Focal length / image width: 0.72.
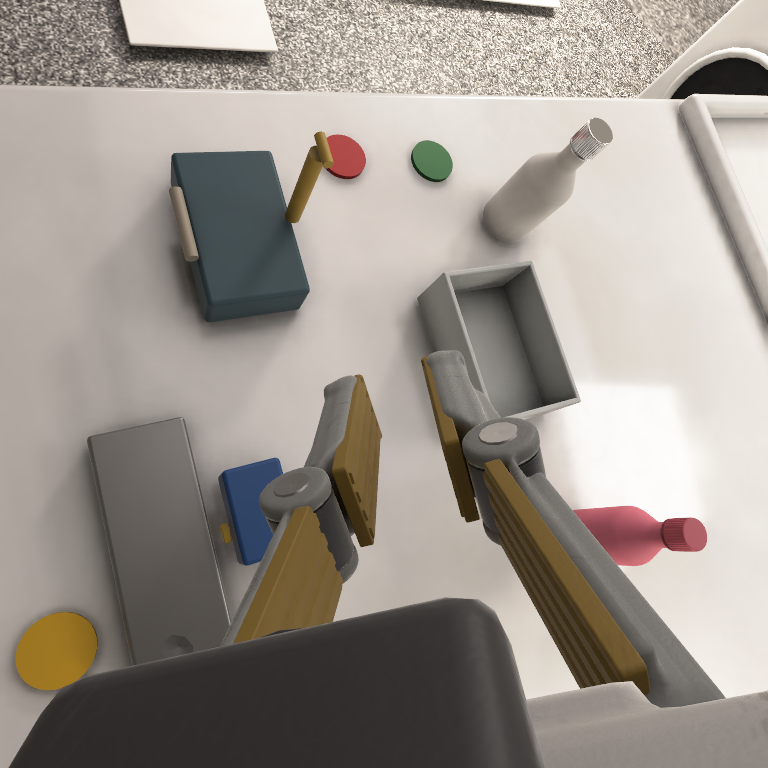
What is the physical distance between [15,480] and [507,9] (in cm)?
245.9

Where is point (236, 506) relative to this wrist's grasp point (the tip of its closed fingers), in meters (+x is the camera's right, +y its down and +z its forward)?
(-0.127, 0.089, 0.288)

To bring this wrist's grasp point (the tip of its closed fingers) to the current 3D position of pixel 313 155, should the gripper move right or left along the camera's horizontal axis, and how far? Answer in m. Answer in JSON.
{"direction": "left", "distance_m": 0.065}

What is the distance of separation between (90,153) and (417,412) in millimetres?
424

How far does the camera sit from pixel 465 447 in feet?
0.407

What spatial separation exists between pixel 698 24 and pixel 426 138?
2811mm

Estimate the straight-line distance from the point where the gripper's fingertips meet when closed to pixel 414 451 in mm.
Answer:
435

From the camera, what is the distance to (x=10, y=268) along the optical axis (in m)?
0.505

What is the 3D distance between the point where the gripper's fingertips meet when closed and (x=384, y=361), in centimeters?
44.6

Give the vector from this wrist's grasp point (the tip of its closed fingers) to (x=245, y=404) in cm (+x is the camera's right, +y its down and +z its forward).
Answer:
(-14.1, 0.9, 37.8)

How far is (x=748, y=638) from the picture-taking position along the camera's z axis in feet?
2.304

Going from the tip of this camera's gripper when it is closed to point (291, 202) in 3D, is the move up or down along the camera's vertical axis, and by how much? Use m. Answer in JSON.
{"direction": "up", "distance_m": 0.184}

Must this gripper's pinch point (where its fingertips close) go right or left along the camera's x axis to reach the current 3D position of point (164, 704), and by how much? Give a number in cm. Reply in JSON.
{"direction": "left", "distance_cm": 1.9}

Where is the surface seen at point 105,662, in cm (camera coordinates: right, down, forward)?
(-22.6, 22.6, 45.5)

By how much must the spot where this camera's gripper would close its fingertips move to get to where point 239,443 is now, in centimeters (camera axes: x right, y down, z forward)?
(-14.4, 4.6, 36.6)

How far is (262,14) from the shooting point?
171.2 cm

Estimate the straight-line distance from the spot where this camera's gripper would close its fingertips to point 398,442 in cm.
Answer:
42.9

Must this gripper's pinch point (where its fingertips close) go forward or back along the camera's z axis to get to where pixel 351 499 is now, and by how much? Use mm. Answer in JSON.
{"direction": "back", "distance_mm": 37}

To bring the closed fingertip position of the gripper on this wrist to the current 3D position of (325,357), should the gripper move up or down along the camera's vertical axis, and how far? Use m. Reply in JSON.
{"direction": "up", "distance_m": 0.039}

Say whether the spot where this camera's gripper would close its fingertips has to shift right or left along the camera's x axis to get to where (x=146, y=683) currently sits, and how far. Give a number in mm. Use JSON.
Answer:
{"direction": "left", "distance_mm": 21}
